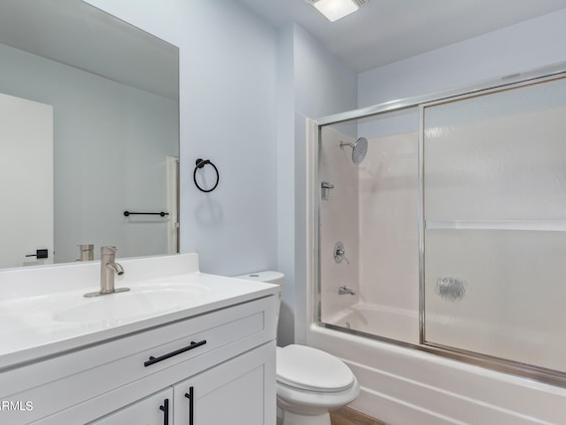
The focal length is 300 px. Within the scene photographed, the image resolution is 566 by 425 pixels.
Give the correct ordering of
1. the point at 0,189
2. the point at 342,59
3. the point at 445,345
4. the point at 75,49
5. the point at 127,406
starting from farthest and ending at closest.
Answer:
the point at 342,59 → the point at 445,345 → the point at 75,49 → the point at 0,189 → the point at 127,406

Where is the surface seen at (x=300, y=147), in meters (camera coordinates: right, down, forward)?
(0.12, -0.44, 2.05)

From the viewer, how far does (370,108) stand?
1.91 meters

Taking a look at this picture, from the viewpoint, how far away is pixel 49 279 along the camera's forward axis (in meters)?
1.03

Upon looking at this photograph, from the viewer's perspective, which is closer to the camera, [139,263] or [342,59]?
[139,263]

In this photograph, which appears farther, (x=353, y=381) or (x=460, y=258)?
(x=460, y=258)

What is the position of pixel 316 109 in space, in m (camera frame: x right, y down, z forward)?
(0.25, -0.75, 2.20)

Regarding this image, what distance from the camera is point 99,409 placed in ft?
2.19

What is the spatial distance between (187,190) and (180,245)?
27cm

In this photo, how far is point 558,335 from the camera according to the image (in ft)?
5.29

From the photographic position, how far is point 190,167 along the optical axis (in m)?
1.51

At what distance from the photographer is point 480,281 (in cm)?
179

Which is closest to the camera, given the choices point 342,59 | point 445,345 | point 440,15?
point 445,345

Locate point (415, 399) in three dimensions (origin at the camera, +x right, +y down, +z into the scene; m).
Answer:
(0.70, 0.99, 1.60)

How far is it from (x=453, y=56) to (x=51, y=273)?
2832mm

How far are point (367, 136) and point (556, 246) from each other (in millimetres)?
1492

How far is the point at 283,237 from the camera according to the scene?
2.03 metres

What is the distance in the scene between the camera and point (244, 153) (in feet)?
5.94

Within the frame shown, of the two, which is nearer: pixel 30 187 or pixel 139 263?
pixel 30 187

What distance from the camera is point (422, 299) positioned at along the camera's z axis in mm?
1755

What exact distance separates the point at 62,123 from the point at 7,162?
9.0 inches

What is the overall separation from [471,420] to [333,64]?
2.45m
